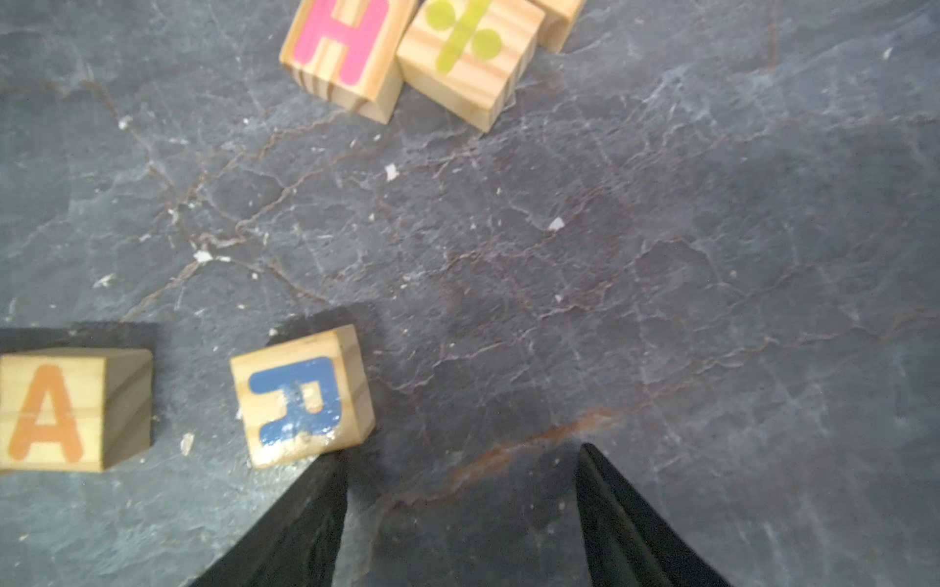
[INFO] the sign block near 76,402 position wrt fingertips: left by 107 millimetres, then up by 20 millimetres, then forward by 4 millimetres
